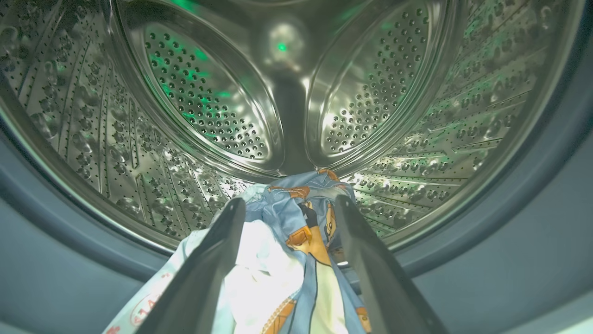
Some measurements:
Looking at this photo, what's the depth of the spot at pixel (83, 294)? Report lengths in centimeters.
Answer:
Looks like 13.4cm.
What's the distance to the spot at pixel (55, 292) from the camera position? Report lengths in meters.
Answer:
The camera is 0.121m from the spot at pixel (55, 292).
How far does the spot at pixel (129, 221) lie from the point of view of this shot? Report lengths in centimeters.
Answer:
Depth: 19.6cm.
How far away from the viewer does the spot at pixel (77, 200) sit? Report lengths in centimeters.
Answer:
16.4cm, roughly.
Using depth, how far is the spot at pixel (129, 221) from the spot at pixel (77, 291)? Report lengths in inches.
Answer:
I'd say 2.8in.
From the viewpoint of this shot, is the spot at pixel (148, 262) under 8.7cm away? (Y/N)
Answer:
N
